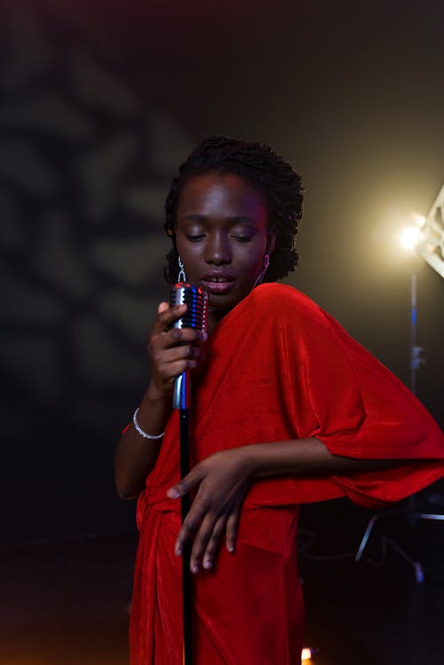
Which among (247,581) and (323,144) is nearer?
(247,581)

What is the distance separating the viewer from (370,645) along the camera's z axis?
2.06 metres

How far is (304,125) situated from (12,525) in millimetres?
2836

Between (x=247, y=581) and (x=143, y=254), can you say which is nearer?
(x=247, y=581)

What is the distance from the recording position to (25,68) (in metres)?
3.15

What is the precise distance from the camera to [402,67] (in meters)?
3.65

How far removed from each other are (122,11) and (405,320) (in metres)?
2.48

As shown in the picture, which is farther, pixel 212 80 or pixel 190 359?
pixel 212 80

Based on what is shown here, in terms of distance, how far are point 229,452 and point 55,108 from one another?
3.00 metres

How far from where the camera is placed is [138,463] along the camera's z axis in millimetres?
776

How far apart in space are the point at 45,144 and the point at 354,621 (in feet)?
9.10

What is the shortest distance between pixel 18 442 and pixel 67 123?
5.81ft

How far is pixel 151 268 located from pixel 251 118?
1080 millimetres

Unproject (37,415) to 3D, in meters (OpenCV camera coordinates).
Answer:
(-1.00, 0.45, 3.15)

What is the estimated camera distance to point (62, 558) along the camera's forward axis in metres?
2.95

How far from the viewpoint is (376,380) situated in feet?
2.35

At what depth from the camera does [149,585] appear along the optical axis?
0.77 m

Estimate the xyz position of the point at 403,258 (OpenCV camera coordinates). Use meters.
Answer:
(1.14, -0.47, 3.66)

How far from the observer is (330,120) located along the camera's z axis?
3.56 meters

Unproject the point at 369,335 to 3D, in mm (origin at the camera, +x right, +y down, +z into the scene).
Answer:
(922, 19, 3619)

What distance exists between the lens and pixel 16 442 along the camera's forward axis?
312 cm
